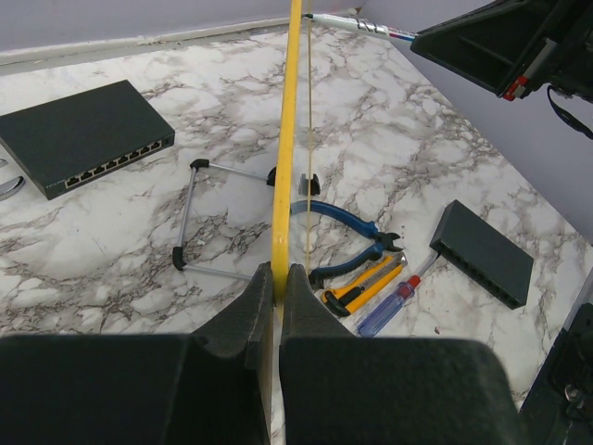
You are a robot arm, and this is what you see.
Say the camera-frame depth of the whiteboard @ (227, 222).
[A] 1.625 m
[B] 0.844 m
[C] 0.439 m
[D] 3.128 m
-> C
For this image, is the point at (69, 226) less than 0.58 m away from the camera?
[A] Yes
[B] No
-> A
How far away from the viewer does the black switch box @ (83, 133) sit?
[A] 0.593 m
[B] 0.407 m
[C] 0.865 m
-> B
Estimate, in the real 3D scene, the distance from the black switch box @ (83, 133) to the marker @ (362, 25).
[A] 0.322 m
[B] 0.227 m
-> A
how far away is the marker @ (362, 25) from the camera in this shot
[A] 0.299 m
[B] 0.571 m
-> A
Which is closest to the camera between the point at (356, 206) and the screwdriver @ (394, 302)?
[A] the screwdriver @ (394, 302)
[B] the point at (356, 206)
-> A
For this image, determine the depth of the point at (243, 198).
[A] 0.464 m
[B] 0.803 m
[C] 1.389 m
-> A
